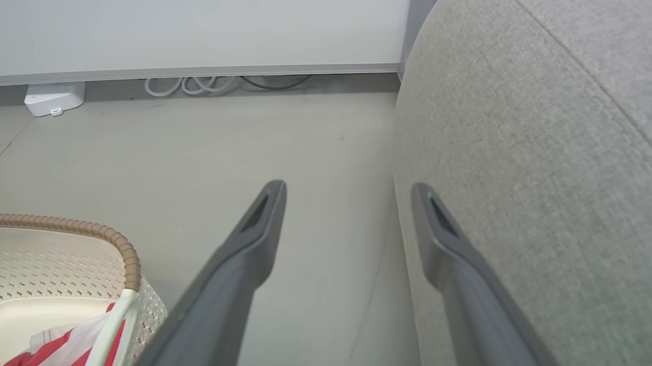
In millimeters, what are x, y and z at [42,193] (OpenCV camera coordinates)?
(-439, 16, 508)

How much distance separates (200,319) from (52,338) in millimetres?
415

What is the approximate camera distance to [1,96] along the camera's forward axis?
0.672 m

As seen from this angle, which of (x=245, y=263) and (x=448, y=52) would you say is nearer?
(x=245, y=263)

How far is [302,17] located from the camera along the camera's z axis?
0.517 meters

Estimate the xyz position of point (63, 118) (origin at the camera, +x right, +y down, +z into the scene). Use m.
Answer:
(-0.501, -0.124, 0.622)

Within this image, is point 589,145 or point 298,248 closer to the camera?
point 589,145

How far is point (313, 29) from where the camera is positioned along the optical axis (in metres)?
0.534

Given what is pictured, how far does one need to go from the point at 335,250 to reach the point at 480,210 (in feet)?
0.986

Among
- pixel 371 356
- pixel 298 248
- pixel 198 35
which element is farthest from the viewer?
pixel 198 35

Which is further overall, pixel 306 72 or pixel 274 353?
pixel 306 72

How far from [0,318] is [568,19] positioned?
601 millimetres

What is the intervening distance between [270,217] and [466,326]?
0.182 feet

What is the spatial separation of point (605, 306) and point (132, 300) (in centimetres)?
28.3

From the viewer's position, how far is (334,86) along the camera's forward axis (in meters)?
0.678

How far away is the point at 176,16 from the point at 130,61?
0.131 meters

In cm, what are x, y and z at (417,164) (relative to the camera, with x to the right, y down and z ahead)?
(7.5, -1.5, 25.8)

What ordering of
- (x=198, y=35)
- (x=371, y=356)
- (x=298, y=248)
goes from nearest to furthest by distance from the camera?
1. (x=371, y=356)
2. (x=298, y=248)
3. (x=198, y=35)

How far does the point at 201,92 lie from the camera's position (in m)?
0.665

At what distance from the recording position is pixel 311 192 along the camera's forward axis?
0.501 m

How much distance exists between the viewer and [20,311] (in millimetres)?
379

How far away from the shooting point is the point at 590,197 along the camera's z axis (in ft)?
0.336

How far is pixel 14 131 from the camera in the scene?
59.9 cm
